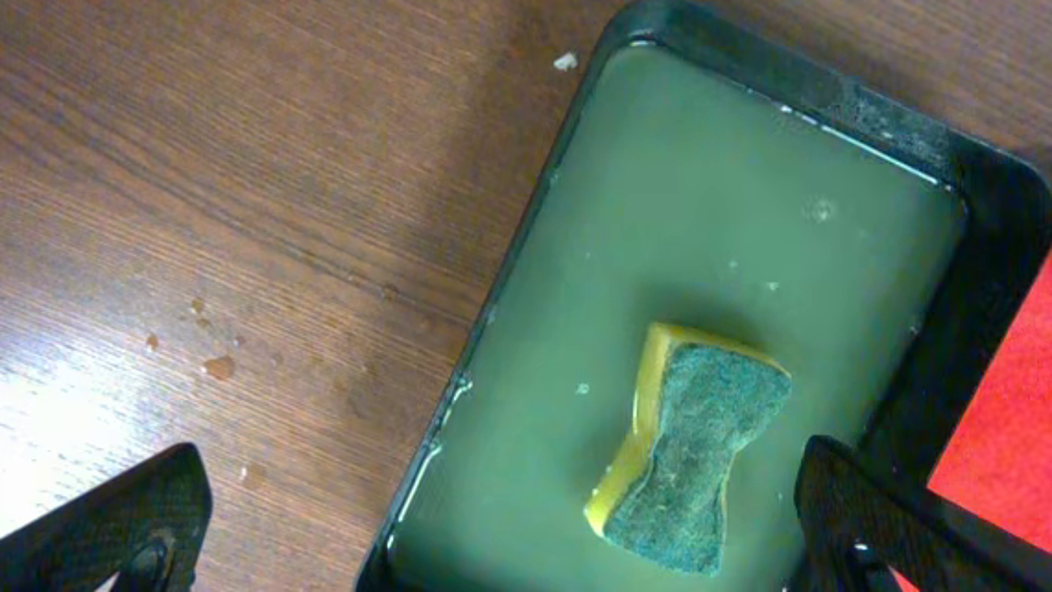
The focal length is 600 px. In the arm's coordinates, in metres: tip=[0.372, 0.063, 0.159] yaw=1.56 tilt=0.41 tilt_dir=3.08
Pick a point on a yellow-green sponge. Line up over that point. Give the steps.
Yellow-green sponge: pixel (713, 388)
Where the gripper would land: (498, 321)
Gap right in the picture ≈ 0.085 m
Gap up in the picture ≈ -0.023 m
Picture right, in the arm's axes = (cos(yaw), sin(yaw)) = (cos(1.56), sin(1.56)) = (0.011, 1.000)
Picture up, in the arm's axes = (-sin(yaw), cos(yaw)) = (-1.000, 0.011)
Move = gap right · picture right + gap up · picture up = 0.085 · (0.011, 1.000) + (-0.023) · (-1.000, 0.011) = (0.024, 0.085) m
New position = tip + move = (0.372, 0.063) + (0.024, 0.085) = (0.396, 0.148) m
Distance to move = √(0.024² + 0.085²) = 0.088 m
Already lined up (within 0.02 m)? 0.088 ≥ 0.02, so no
